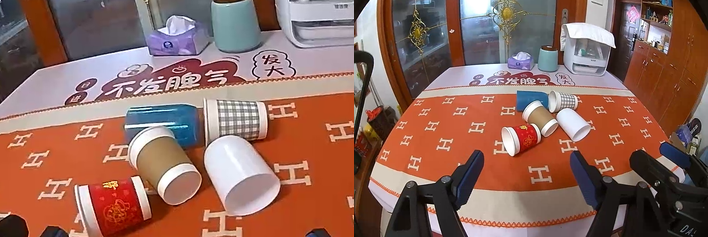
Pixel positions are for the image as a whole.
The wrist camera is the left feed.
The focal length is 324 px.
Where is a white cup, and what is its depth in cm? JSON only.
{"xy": [239, 175], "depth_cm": 36.0}
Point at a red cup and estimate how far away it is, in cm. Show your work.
Position in the image: (115, 208)
Opposite edges: (80, 216), (147, 196)
Apparent size = √((147 - 80)² + (216 - 196)²) = 70 px
Actual size ≈ 8.3 cm
Depth = focal length · actual size / apparent size = 324 · 8.3 / 70 = 38.4 cm
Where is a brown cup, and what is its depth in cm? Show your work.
Position in the image: (164, 164)
Opposite edges: (139, 132), (188, 199)
Apparent size = √((188 - 139)² + (199 - 132)²) = 83 px
Actual size ≈ 11.0 cm
Depth = focal length · actual size / apparent size = 324 · 11.0 / 83 = 42.9 cm
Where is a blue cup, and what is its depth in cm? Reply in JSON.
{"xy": [166, 120], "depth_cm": 48.4}
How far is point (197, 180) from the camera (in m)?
0.41
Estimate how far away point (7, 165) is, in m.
0.58
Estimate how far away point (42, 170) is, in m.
0.55
